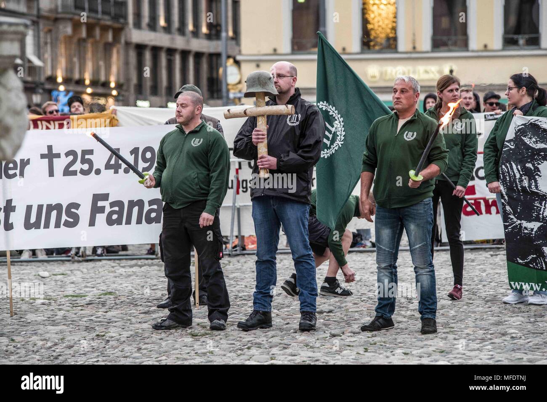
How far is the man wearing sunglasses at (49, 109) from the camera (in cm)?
1441.4
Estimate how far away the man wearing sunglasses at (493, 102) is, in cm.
1361.7
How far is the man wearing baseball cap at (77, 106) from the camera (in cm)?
1416.4
